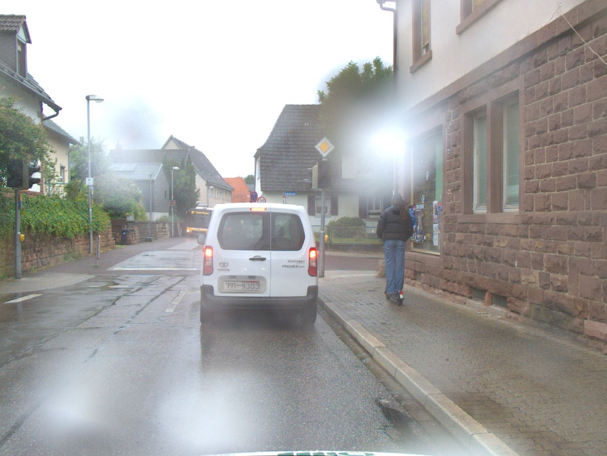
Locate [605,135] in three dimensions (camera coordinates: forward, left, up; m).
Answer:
(6.63, -3.25, 0.95)

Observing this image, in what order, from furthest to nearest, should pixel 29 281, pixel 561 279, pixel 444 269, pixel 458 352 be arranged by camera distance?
pixel 29 281
pixel 444 269
pixel 561 279
pixel 458 352

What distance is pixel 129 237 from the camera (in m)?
37.2

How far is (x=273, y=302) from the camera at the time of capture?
8720 mm

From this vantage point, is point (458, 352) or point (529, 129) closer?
point (458, 352)

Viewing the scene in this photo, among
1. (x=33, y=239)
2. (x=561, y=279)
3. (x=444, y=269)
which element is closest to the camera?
(x=561, y=279)

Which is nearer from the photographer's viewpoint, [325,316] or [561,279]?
[561,279]

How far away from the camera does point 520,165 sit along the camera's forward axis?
8871 millimetres

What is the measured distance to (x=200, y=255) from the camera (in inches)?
344

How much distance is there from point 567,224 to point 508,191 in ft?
7.14

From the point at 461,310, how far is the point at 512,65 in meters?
3.61

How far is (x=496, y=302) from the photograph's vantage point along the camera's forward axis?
9456 mm

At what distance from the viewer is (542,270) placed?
7.92 m

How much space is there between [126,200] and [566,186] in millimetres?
38417

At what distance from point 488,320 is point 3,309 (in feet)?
42.4

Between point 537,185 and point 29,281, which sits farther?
point 29,281

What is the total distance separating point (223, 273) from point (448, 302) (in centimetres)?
416

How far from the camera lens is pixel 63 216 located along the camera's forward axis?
21643 mm

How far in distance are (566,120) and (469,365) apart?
3.16 metres

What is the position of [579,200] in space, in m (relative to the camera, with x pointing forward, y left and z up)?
(7.10, -3.18, 0.30)

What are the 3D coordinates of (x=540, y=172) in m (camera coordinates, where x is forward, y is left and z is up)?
(8.04, -3.09, 0.69)

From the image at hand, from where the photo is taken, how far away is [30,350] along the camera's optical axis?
7244 millimetres

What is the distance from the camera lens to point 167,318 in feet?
31.0
